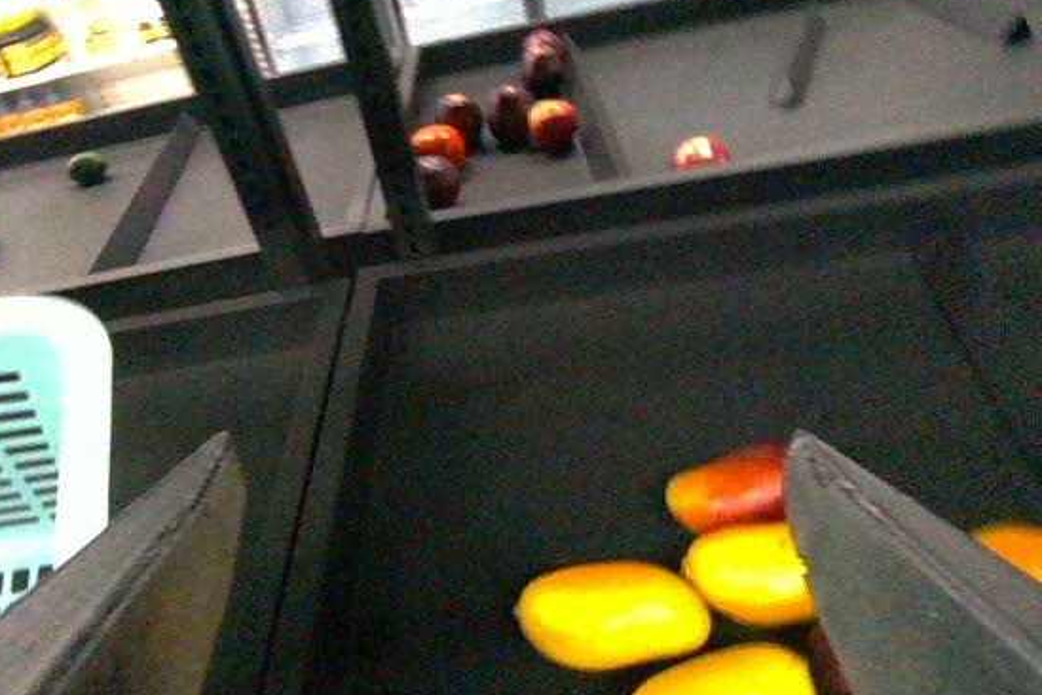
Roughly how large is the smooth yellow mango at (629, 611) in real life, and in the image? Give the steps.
True size ~ 11.7 cm
Endpoints: (521, 629), (699, 600)
Apparent size = sqrt((699 - 521)**2 + (629 - 600)**2) = 180 px
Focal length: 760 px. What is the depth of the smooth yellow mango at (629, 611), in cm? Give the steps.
Depth = focal length * true size / apparent size = 760 * 11.7 / 180 = 49.4 cm
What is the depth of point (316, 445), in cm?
65.8
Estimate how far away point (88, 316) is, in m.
0.316
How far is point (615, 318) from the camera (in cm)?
78.4
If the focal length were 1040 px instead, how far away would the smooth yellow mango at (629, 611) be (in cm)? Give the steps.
Depth = focal length * true size / apparent size = 1040 * 11.7 / 180 = 67.6 cm
